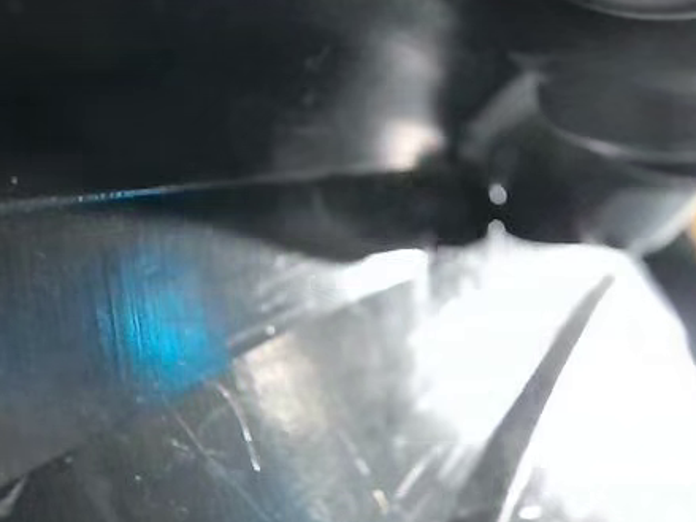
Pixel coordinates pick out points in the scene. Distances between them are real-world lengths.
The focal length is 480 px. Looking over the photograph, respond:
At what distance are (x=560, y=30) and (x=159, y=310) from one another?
2.92 inches

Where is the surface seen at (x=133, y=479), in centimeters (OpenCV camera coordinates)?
(-3.1, 3.1, 6.5)

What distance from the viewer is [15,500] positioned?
5.6 centimetres

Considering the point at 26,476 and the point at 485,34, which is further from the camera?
the point at 485,34

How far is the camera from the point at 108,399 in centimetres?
6.6

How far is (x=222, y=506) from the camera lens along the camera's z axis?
0.233ft

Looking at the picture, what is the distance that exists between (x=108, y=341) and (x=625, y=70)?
88mm

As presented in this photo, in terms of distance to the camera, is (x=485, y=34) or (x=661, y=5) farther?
(x=485, y=34)

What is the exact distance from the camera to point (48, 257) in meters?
0.065

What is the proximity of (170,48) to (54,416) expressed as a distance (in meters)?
0.052

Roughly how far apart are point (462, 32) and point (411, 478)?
0.266ft

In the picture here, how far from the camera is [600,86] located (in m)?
0.084

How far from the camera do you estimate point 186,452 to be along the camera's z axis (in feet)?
0.232

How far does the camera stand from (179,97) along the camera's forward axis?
0.229 feet

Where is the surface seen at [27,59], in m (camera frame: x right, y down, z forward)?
(-0.040, -0.025, 0.057)

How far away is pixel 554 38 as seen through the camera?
7.8 centimetres

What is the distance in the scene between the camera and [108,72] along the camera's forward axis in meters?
0.062

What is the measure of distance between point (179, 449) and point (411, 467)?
0.152ft

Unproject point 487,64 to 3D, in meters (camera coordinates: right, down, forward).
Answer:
(0.026, -0.037, 0.096)
